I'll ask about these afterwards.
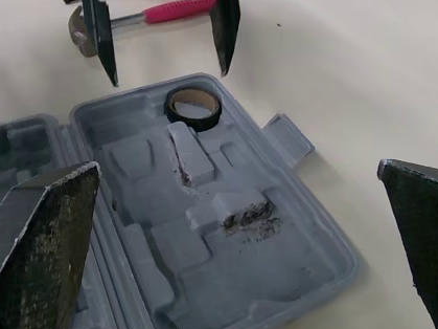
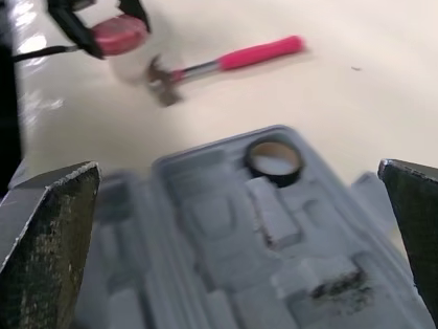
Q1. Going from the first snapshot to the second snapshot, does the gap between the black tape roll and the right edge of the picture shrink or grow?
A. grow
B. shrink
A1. B. shrink

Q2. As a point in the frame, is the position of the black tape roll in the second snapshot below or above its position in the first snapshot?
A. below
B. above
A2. A. below

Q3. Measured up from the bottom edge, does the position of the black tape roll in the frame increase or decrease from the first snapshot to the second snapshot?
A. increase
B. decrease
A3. B. decrease

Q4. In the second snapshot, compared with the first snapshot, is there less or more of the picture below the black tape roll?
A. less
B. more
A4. A. less

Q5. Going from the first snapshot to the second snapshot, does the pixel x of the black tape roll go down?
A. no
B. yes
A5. A. no

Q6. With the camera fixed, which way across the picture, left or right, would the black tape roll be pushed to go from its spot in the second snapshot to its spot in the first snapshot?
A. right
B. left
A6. B. left

